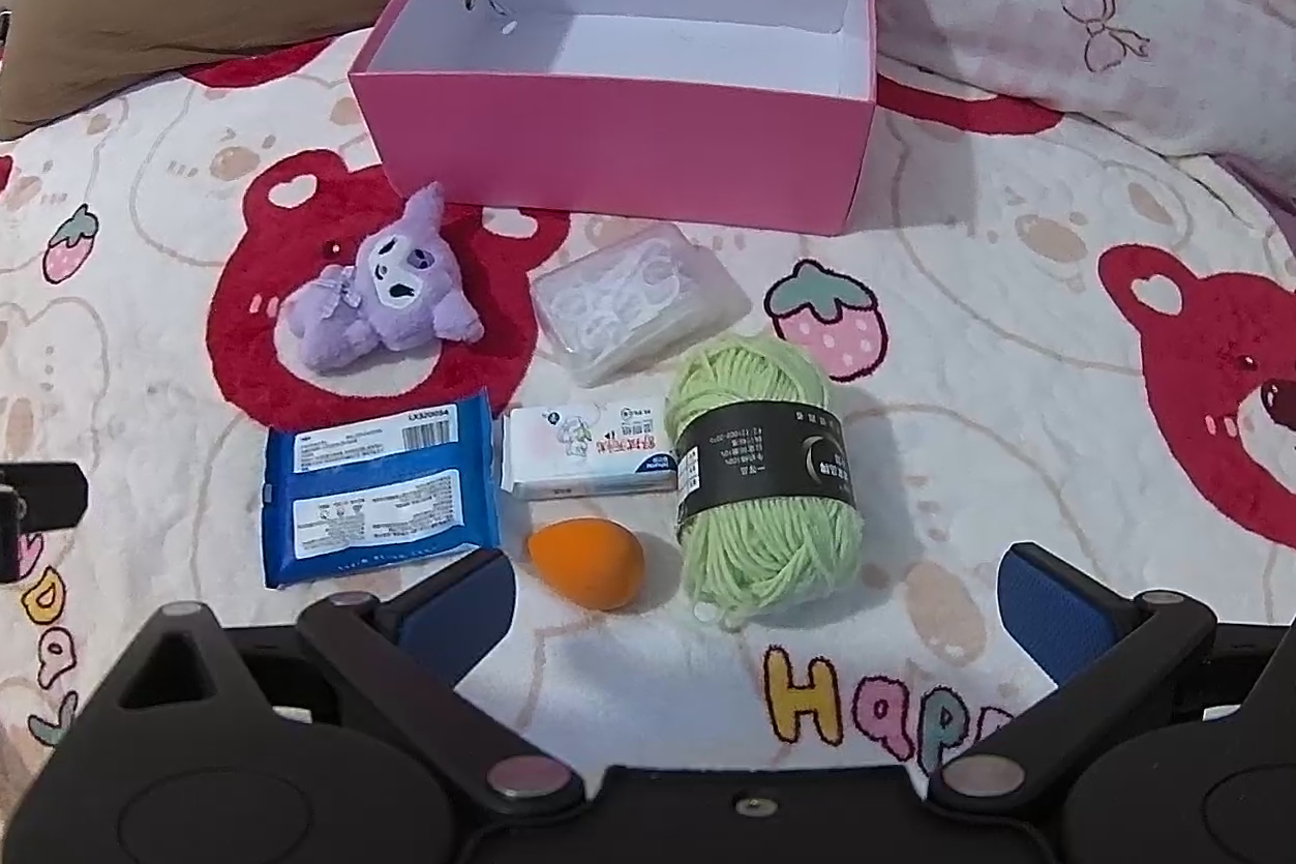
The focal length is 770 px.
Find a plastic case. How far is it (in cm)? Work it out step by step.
Position in the image: (633, 301)
Edge pixels: (548, 341), (722, 264)
Span in pixels = sqrt((722 - 548)^2 + (341 - 264)^2) = 190 px
True span ≈ 9.2 cm
Depth = focal length * true span / span in pixels = 770 * 9.2 / 190 = 37.3 cm
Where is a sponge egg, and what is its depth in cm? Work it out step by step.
Position in the image: (586, 565)
Edge pixels: (581, 609), (589, 515)
Span in pixels = sqrt((589 - 581)^2 + (609 - 515)^2) = 94 px
True span ≈ 3.7 cm
Depth = focal length * true span / span in pixels = 770 * 3.7 / 94 = 30.3 cm
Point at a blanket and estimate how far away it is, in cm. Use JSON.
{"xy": [1021, 327], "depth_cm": 37.3}
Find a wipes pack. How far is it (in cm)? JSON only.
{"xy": [380, 498], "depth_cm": 30.1}
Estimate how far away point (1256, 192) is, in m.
0.44
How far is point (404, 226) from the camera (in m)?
0.35
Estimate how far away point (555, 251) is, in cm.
38.7
